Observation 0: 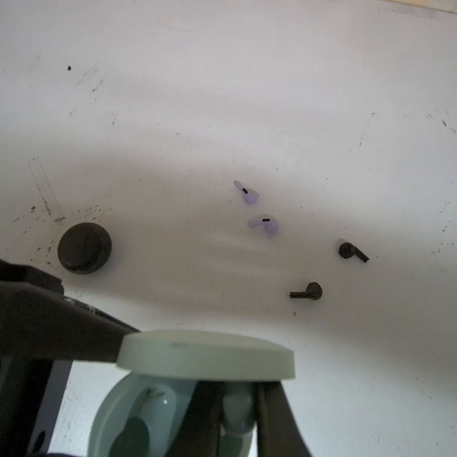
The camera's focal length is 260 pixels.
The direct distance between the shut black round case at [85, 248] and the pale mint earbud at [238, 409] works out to 0.232 m.
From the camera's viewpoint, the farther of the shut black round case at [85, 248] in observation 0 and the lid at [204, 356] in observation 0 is the shut black round case.
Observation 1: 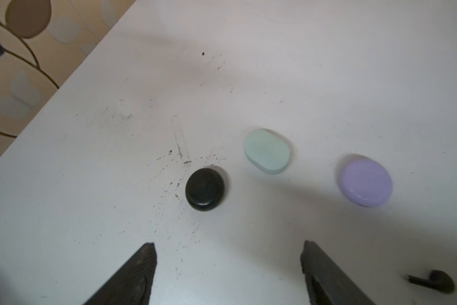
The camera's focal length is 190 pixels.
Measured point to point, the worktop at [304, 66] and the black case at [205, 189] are 0.235 m apart.
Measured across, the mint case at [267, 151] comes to 0.060 m.
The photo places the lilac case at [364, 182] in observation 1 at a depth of 0.202 m.
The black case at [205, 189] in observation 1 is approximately 0.049 m in width.
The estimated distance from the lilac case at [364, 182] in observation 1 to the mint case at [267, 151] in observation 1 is 0.105 m.
